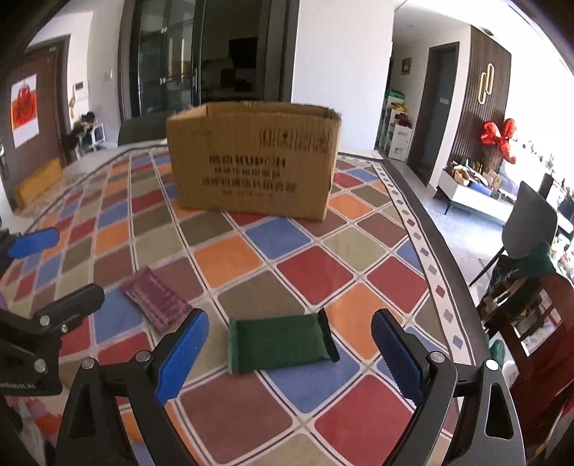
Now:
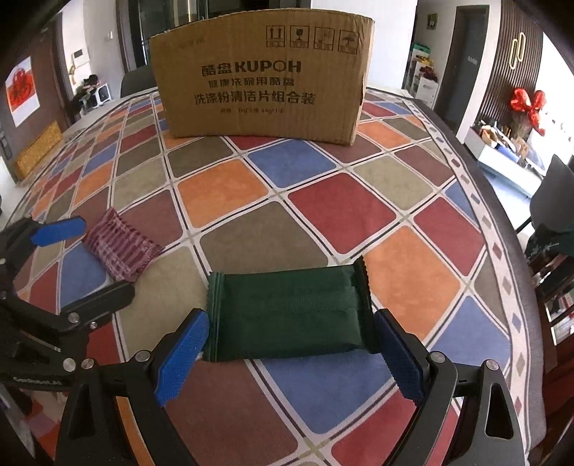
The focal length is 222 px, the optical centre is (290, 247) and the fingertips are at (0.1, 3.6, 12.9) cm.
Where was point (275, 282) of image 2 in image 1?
[271, 324]
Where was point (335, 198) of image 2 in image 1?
[309, 266]
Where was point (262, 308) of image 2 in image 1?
[263, 339]
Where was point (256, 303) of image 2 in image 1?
[259, 336]
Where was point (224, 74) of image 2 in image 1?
[227, 164]
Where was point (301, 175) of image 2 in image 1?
[285, 249]
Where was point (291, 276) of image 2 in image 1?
[281, 320]
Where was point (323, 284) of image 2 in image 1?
[302, 324]
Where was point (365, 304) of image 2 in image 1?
[328, 334]
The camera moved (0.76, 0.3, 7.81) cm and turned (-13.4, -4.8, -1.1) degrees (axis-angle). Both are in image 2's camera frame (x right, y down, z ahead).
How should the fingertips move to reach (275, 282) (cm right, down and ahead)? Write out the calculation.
In image 1: (271, 324)
Lens distortion: small
Corrected for the turn = (271, 324) rotated by (13.4, 4.8, 1.1) degrees = (289, 269)
Shift in x = 289 - 275 = 14 px
Pixels from centre = 289 - 290 = -1 px
Depth = (focal length * move right - pixels from centre * move ahead) / shift = (222 * 0.76 - (-1) * 7.81) / 14 = (168.72 - (-7.81)) / 14 = 176.53 / 14 = 12.6 cm
Right of the camera = (x - centre x) * depth / focal length = (275 - 290) * 12.6 / 222 = -0.9 cm
Down from the camera = (y - centre y) * depth / focal length = (282 - 247) * 12.6 / 222 = 2.0 cm
Offset = (right, down, depth) - fingertips = (-0.9, 2.0, 12.6) - (0.1, 3.6, 12.9) = (-1.0, -1.6, -0.3) cm
Is that point where the fingertips would close? maybe
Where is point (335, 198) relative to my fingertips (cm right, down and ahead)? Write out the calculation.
In image 1: (309, 266)
Lens distortion: too large to triangulate
Depth by eye ~ 17.3 cm
Right of the camera = (x - centre x) * depth / focal length = (335 - 290) * 17.3 / 222 = 3.5 cm
Down from the camera = (y - centre y) * depth / focal length = (198 - 247) * 17.3 / 222 = -3.8 cm
Offset = (right, down, depth) - fingertips = (3.5, -3.8, 17.3) - (0.1, 3.6, 12.9) = (3.4, -7.4, 4.4) cm
Is that point where the fingertips would close? no
